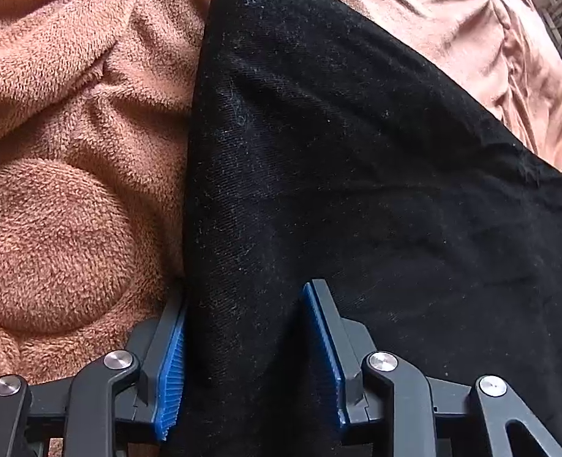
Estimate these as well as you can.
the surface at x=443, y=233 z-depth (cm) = 16.2
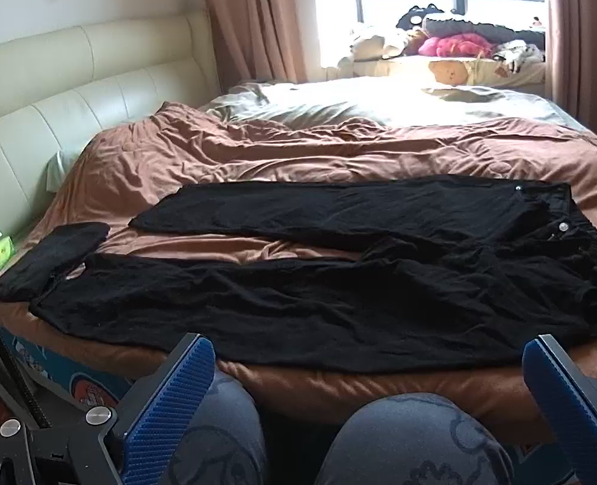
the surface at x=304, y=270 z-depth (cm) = 51.8
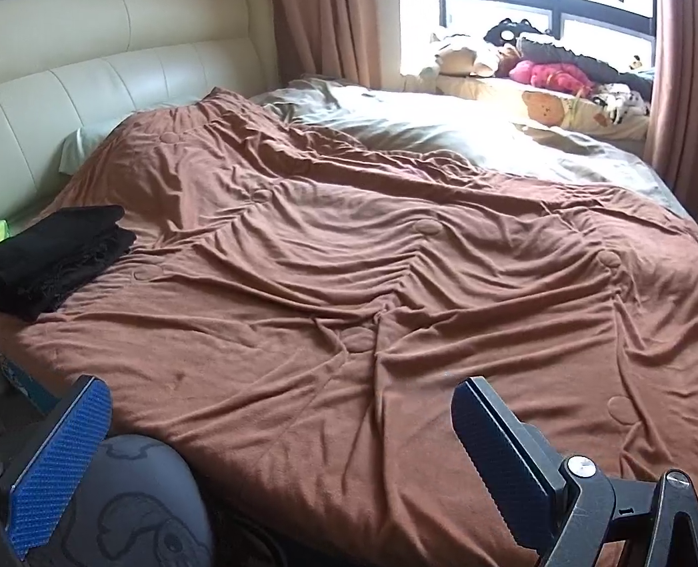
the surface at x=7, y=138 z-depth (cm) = 75.4
